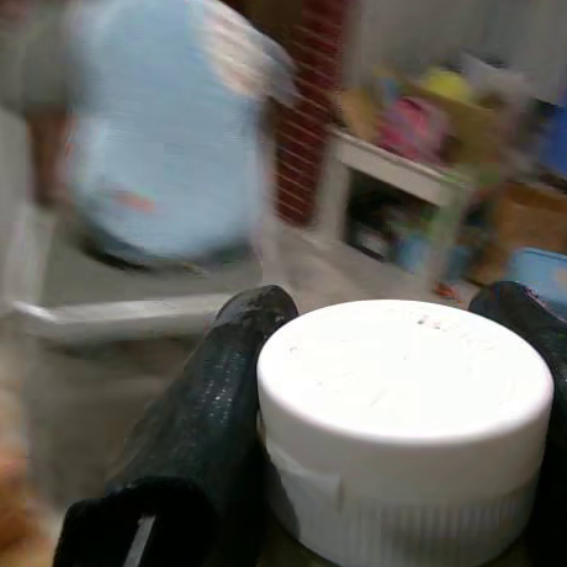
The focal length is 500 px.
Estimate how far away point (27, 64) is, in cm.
83.2
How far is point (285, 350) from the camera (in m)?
0.067
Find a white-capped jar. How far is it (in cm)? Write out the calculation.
Pixel: (406, 409)
Opposite edges: (264, 438), (544, 438)
Size in the image = 544 - 264 = 280 px
Actual size: about 3.3 cm
Distance from the camera = focal length * actual size / size in the image = 500 * 3.3 / 280 = 5.9 cm
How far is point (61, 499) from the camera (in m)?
0.852
